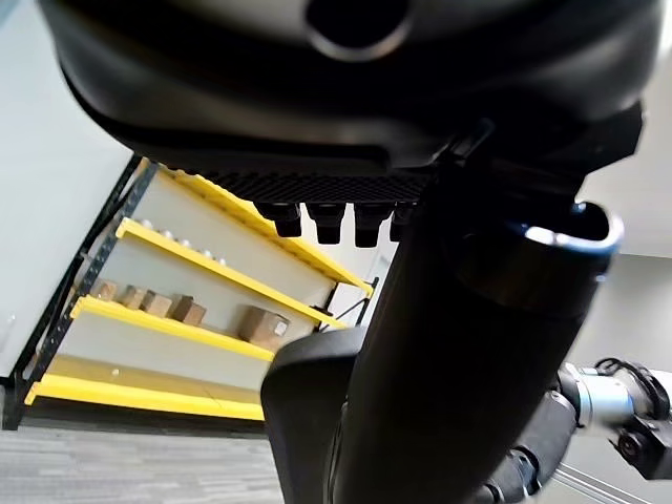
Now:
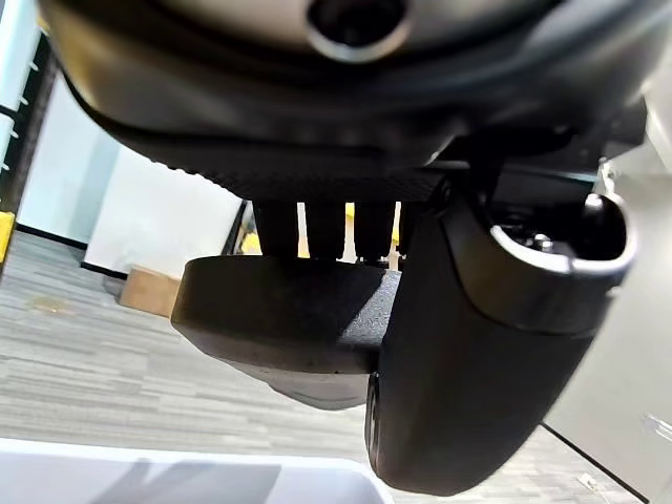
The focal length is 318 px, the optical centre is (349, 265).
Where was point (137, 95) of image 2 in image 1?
on the gripper
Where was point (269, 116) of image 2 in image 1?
on the gripper
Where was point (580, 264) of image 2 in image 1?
moved
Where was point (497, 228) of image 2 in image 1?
moved
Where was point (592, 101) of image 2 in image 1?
on the gripper
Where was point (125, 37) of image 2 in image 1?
on the gripper
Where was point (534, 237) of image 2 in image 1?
moved
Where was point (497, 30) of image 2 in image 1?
on the gripper
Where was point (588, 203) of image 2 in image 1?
on the gripper
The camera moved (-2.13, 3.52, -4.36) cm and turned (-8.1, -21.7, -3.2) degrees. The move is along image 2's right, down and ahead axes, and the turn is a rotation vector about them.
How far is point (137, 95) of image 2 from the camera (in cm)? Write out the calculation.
Same point in image 1: it moves with the camera, so can't triangulate
Estimated depth ≈ 4.8 cm
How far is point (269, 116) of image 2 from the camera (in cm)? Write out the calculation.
Same point in image 1: it moves with the camera, so can't triangulate
Estimated depth ≈ 4.9 cm
